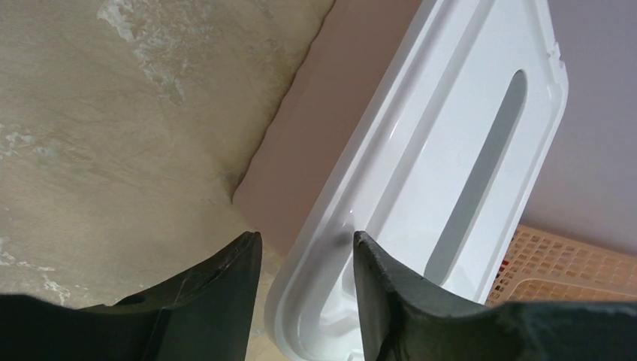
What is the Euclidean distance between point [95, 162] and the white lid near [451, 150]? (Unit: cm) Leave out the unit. 23
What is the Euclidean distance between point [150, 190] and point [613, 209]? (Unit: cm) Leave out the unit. 70
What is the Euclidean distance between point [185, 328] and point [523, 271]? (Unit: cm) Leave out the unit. 71
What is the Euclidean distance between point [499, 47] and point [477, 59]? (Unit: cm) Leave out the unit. 3
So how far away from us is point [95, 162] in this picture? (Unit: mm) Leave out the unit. 212
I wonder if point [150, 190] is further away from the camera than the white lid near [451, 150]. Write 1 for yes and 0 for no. 1
